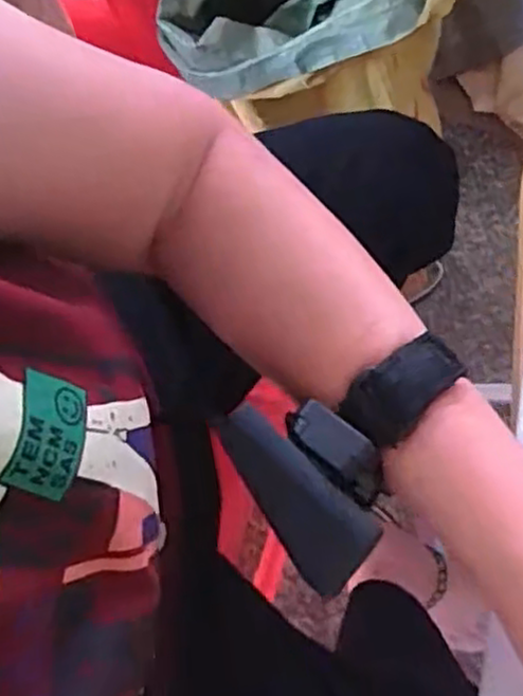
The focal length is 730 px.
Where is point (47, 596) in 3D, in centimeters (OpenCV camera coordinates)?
(-6.0, 6.9, 23.9)

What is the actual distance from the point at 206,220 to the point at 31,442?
0.113m

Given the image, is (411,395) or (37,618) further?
(411,395)

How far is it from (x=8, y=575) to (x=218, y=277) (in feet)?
0.428

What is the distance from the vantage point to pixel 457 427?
0.887 feet

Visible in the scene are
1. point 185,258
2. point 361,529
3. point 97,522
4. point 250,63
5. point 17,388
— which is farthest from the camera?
point 250,63

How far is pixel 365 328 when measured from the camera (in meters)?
0.283

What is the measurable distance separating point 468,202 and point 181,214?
2.866ft

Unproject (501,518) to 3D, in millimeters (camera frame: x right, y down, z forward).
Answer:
(83, 57, 260)

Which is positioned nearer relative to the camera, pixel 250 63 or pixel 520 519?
pixel 520 519

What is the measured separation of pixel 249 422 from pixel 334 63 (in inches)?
17.72

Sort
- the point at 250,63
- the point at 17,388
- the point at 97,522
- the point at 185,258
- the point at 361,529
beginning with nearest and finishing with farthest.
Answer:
the point at 17,388
the point at 97,522
the point at 361,529
the point at 185,258
the point at 250,63

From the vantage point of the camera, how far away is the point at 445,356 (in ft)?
0.906

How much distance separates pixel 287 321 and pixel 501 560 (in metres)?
0.114

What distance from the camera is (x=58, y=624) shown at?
242 mm

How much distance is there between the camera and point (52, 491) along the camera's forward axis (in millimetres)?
232

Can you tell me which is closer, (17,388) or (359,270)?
(17,388)

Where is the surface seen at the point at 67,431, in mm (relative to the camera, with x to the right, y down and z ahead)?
(-57, 23, 236)

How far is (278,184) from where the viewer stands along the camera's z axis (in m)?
0.300

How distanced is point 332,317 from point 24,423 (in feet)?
0.385

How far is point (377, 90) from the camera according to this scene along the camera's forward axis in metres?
0.814

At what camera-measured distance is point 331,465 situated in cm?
27.4

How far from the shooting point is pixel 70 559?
243 millimetres
